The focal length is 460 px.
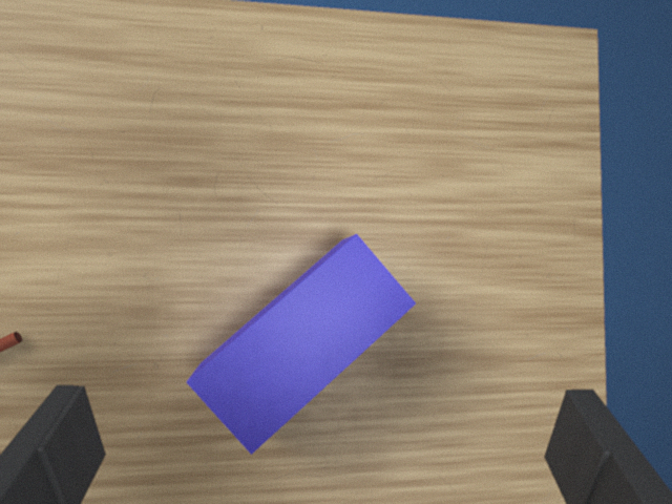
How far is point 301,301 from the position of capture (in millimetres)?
204

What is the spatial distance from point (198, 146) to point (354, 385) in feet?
0.495

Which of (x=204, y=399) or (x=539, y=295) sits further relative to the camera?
(x=539, y=295)

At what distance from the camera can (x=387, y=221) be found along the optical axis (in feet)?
0.836

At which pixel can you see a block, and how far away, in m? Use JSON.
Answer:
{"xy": [299, 342], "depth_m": 0.204}

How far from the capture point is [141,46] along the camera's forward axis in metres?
0.240

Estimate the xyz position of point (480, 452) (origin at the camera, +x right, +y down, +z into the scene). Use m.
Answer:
(0.080, 0.111, 0.257)

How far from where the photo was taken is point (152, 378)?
234 mm

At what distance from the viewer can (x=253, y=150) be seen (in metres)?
0.246

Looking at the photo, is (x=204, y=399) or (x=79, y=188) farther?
(x=79, y=188)

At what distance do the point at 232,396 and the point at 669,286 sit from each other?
122.4cm

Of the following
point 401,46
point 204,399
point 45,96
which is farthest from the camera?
point 401,46

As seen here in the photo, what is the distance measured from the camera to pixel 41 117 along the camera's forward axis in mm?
232

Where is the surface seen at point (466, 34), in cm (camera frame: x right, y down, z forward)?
(7.5, -12.5, 26.6)

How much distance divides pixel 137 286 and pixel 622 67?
1252 millimetres

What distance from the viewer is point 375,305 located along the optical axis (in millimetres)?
209

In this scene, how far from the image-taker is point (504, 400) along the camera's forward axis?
26.0 cm

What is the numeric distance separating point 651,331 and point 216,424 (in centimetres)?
116.8
